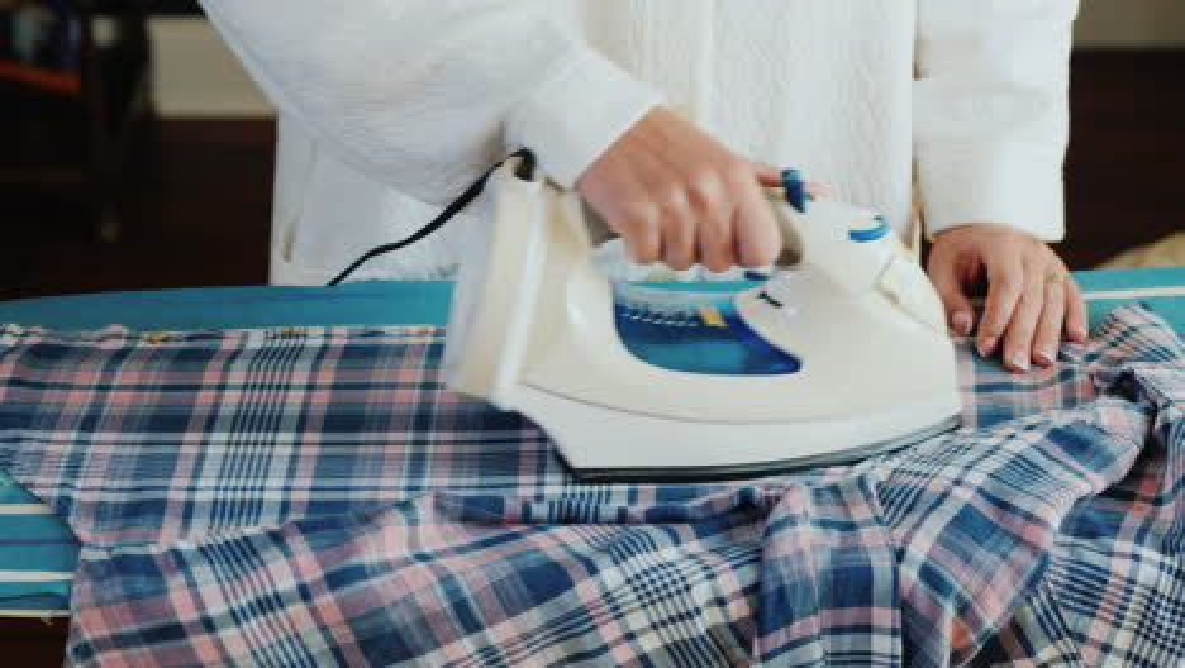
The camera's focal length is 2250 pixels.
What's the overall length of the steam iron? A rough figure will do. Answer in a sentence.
I make the steam iron about 0.3 m.
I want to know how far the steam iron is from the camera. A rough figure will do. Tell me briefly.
1.2 m from the camera.
